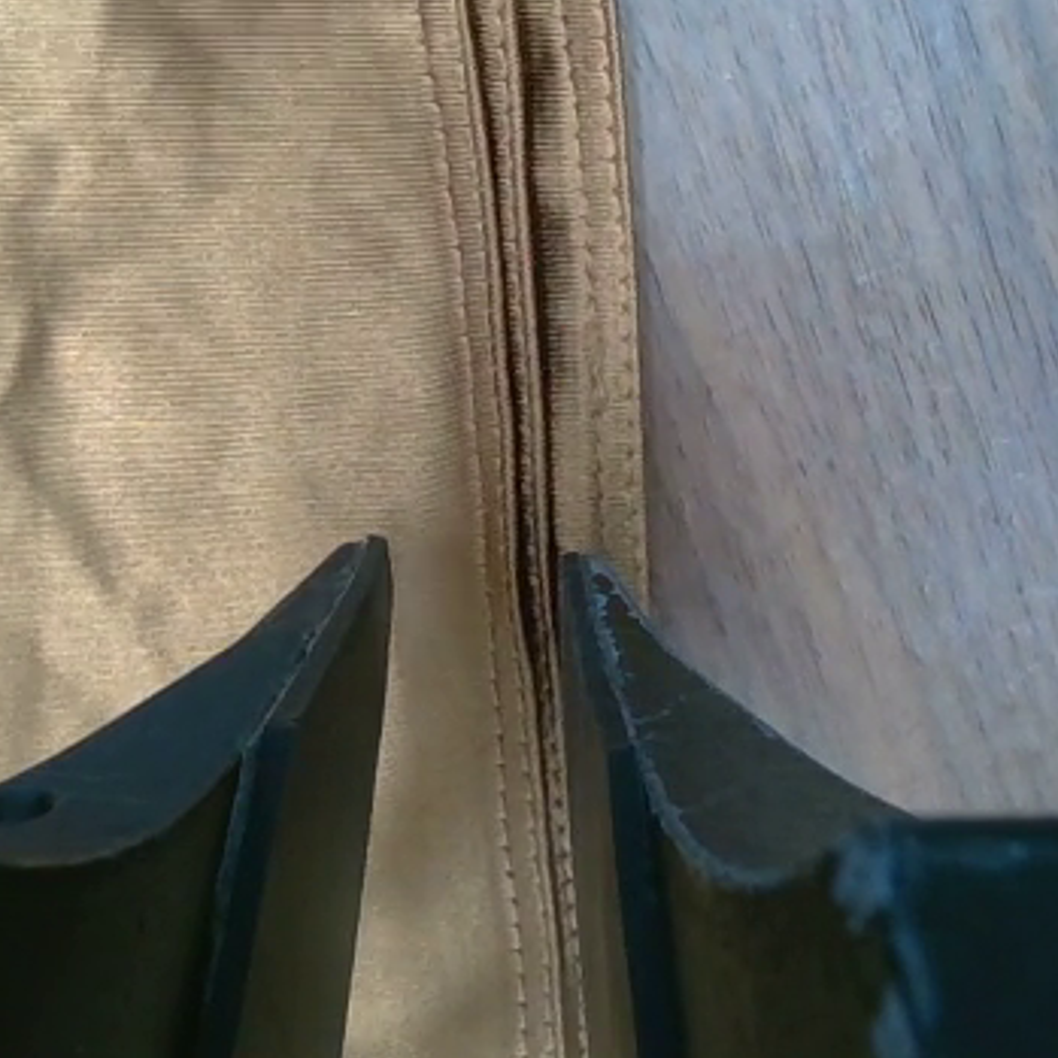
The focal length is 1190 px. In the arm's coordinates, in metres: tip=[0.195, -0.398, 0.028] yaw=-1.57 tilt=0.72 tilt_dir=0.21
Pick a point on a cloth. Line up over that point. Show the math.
Cloth: pixel (89, 168)
Where the gripper would land: (490, 553)
Offset right in the image ≈ -0.054 m
Offset up in the image ≈ 0.050 m
Image right, in the arm's axes = (cos(yaw), sin(yaw)) = (cos(-1.57), sin(-1.57)) = (0.001, -1.000)
Image up, in the arm's axes = (-sin(yaw), cos(yaw)) = (1.000, 0.001)
Move = offset right * image right + offset up * image up = -0.054 * (0.001, -1.000) + 0.050 * (1.000, 0.001) = (0.050, 0.054) m
Target = tip + move = (0.195, -0.398) + (0.050, 0.054) = (0.245, -0.344) m
Distance to move = sqrt(0.050^2 + 0.054^2) = 0.074 m
Lined up before moving (within 0.02 m)? 0.074 >= 0.02, so no
